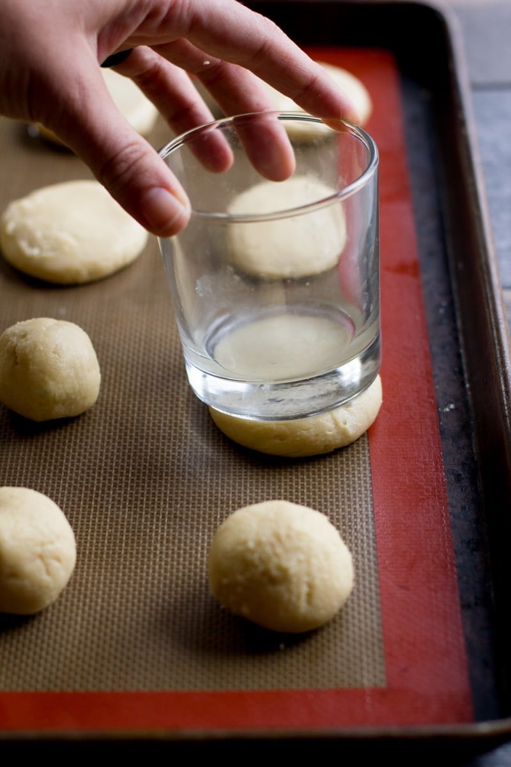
Can you tell me which is farther away, the surface at (404, 231) or the dough ball at (306, 428)?

The surface at (404, 231)

From where this photo was taken, how far away is the clear glass tumbler? Give it in centimetres.

47.0 centimetres

Please report the distance between the lens and the glass base. Give it in centimetres.

45.6 centimetres

Looking at this photo, what's the depth of the surface at (78, 112)? Give it in centimetres.

39.9 centimetres

